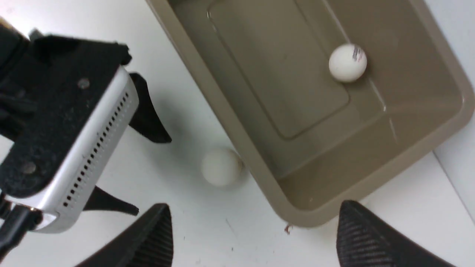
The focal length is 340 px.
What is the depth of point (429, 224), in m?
0.40
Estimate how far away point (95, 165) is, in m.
0.16
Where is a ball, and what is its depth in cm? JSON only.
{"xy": [349, 60], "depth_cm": 35.1}
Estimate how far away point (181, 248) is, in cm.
33.7
